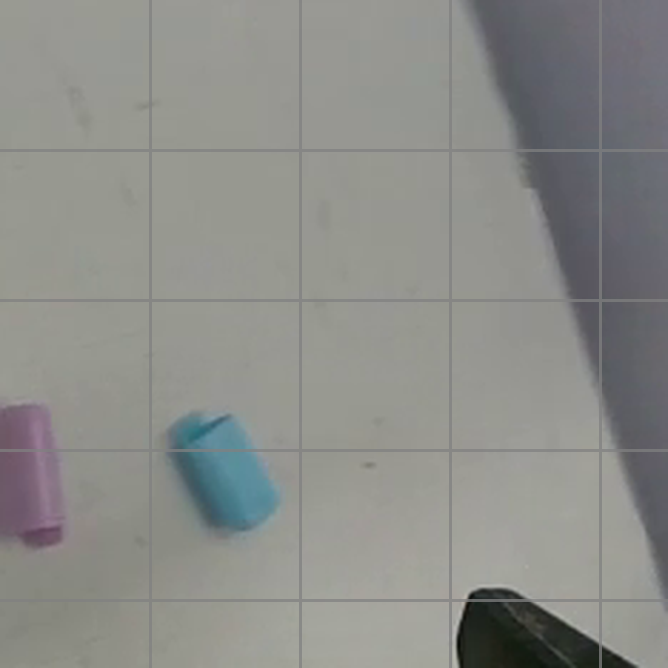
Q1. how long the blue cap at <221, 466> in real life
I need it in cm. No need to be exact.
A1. Around 5 centimeters.

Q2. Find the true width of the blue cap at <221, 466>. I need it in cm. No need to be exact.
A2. Around 3 centimeters.

